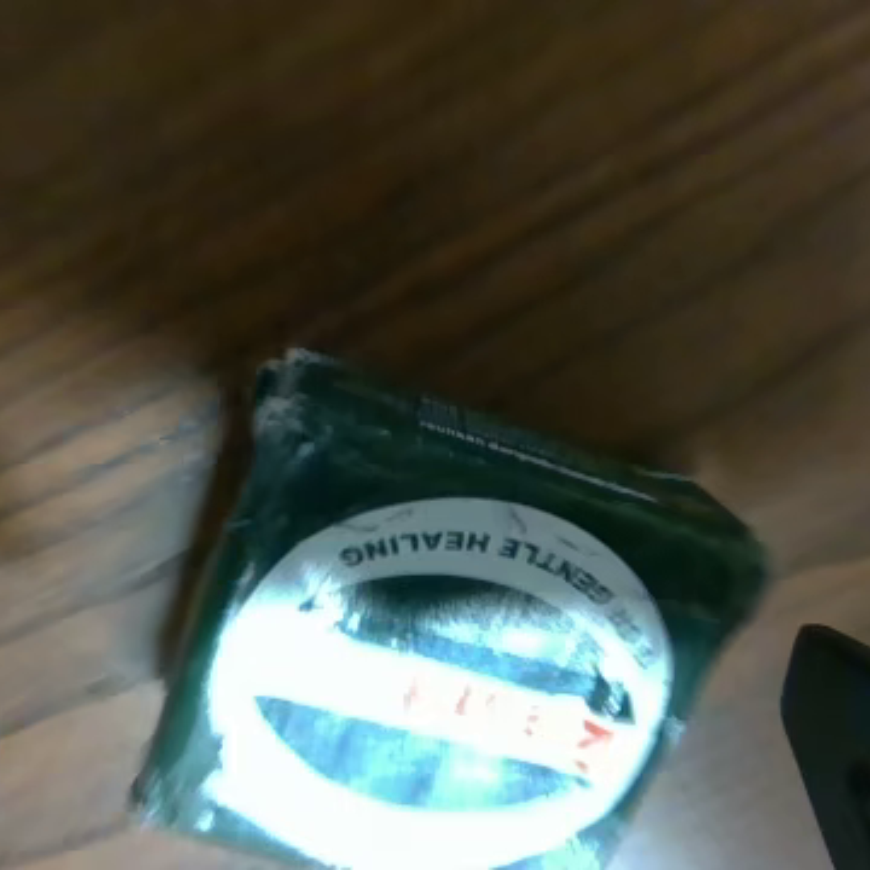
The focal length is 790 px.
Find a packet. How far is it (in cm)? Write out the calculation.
Location: (482, 590)
Edge pixels: (206, 580), (682, 724)
Span in the image = sqrt((682 - 206)^2 + (724 - 580)^2) = 497 px
Actual span ≈ 6.3 cm
Distance from the camera = focal length * actual span / span in the image = 790 * 6.3 / 497 = 10.0 cm
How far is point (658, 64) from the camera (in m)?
0.098
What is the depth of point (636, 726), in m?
0.100
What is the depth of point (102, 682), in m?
0.122
